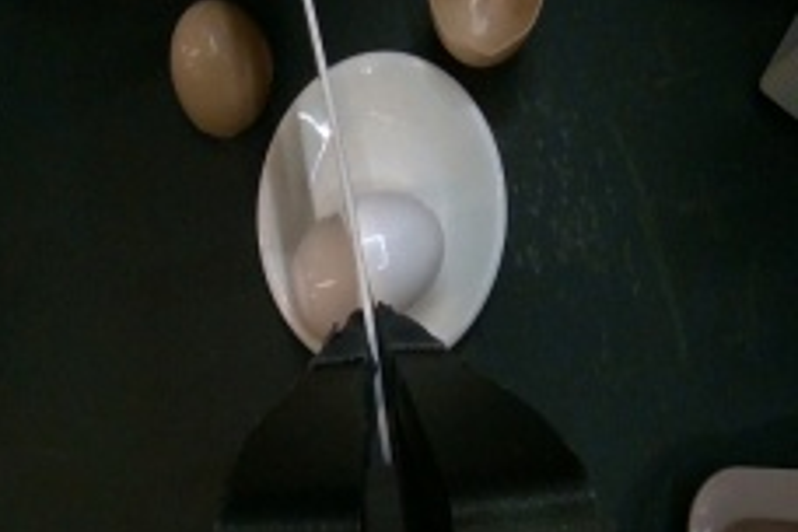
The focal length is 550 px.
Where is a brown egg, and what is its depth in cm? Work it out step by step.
Location: (218, 68)
Endpoints: (169, 68), (271, 68)
Apparent span = 271 − 169 = 102 px
True span ≈ 4.2 cm
Distance from the camera = focal length × true span / apparent span = 550 × 4.2 / 102 = 22.6 cm
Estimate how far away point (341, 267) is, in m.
0.20
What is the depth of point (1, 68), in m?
0.28
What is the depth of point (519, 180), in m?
0.23
